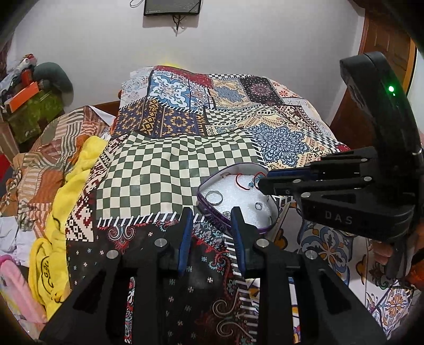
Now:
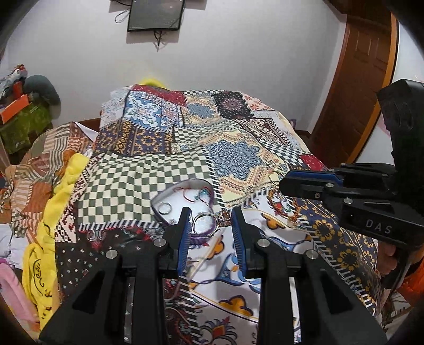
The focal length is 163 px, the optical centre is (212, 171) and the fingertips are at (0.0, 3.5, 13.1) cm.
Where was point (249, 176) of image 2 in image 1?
[298, 163]
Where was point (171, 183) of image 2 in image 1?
[216, 168]
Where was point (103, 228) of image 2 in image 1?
[130, 224]
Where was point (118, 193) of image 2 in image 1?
[151, 179]
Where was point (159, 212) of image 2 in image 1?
[208, 203]
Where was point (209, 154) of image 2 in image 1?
[254, 137]
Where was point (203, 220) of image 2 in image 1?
[261, 211]
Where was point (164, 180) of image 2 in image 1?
[207, 164]
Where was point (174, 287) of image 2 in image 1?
[233, 296]
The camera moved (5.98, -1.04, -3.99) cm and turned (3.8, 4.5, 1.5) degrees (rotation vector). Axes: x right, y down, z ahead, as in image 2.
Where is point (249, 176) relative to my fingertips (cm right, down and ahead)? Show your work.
Same point in image 1: (298, 163)
Lens distortion: too large to triangulate
Depth by eye ≈ 31.2 cm
Right of the camera = (x - centre x) × depth / focal length = (249 - 212) × 31.2 / 163 = 7.1 cm
Down from the camera = (y - centre y) × depth / focal length = (176 - 171) × 31.2 / 163 = 1.0 cm
Offset = (right, down, depth) - fingertips = (7.1, 1.0, 31.2) - (0.0, 3.5, 13.1) = (7.1, -2.5, 18.1) cm
Would the fingertips close on that exact spot? no
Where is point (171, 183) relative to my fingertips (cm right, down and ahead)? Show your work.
Same point in image 1: (216, 168)
Lens distortion: small
With the camera's turn undone = (216, 168) rotated by (-3.8, -4.5, -1.5) degrees = (203, 179)
Parallax in x = 203 - 171 = 32 px
Pixels from centre = 203 - 212 = -9 px
Depth = (focal length × move right - pixels from centre × move ahead) / parallax = (163 × 5.98 - (-9) × (-3.99)) / 32 = (974.74 - 35.91) / 32 = 938.83 / 32 = 29.3 cm
Right of the camera ≈ -7.5 cm
Down from the camera ≈ 2.3 cm
Offset = (right, down, depth) - fingertips = (-7.5, 2.3, 29.3) - (0.0, 3.5, 13.1) = (-7.5, -1.2, 16.2) cm
Would the fingertips close on that exact spot? no
